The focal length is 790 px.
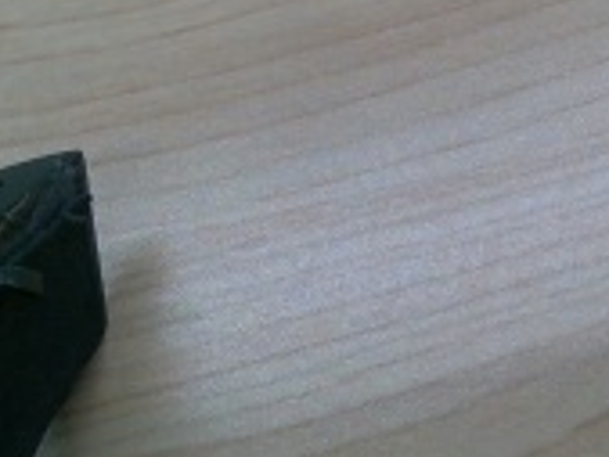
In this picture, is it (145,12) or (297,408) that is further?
(145,12)

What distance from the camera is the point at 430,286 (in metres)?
0.10

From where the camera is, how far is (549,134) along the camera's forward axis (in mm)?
102

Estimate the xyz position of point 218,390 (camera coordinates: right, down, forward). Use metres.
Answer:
(-0.010, 0.019, 0.096)

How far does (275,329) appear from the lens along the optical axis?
98mm

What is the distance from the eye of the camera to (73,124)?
111 mm

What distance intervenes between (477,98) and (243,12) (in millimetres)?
37

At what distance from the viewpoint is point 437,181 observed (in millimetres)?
101

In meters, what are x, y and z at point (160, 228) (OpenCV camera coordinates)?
(-0.018, 0.000, 0.104)

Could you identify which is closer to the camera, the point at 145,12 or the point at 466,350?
the point at 466,350

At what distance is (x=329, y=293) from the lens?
0.10 m

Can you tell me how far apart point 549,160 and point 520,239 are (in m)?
0.01

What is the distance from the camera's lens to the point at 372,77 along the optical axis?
0.354ft

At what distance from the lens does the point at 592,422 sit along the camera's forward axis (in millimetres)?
89

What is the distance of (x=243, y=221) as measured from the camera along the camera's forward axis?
0.10 metres

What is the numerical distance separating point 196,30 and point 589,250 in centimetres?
6.3

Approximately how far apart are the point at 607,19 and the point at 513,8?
0.01m

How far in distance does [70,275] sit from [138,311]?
0.061 feet

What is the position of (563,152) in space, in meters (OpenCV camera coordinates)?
(0.035, -0.010, 0.101)

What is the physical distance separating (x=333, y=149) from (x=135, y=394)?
39 mm
